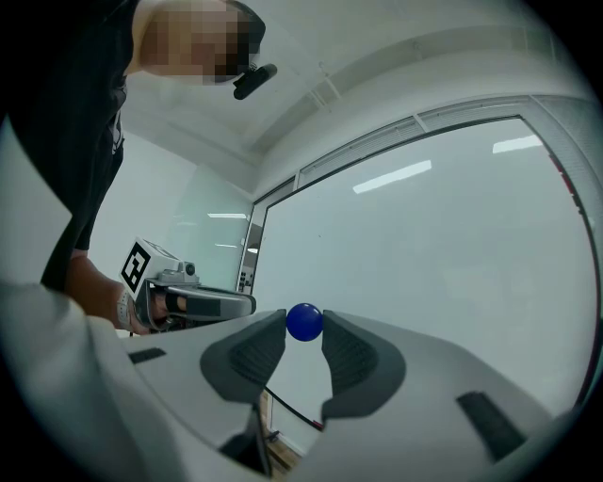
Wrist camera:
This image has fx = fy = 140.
[INFO] camera proximity the spot at pixel column 282, row 206 vs the spot at pixel column 334, row 177: the spot at pixel column 334, row 177
[INFO] z offset the spot at pixel column 250, row 196 from the spot at pixel column 216, row 212: 21 inches
[INFO] small round blue magnet pixel: column 304, row 322
